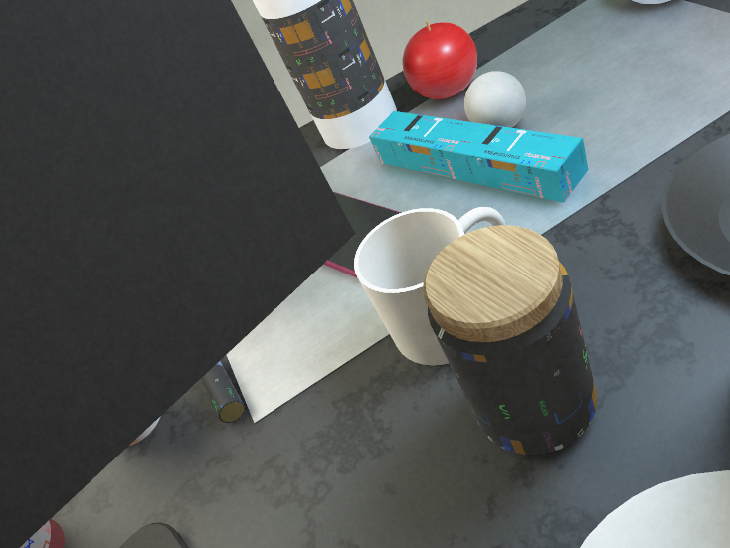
distance from camera to the box near (482, 154) (cm)	55.9
the battery near (223, 394) / the ball near (495, 99) distance (cm)	34.6
viewer distance to the battery near (223, 394) (cm)	50.5
est. distance the box near (482, 154) to the jar near (512, 337) (cm)	27.2
more distant: the jar near (512, 337) or the ball near (495, 99)	ball
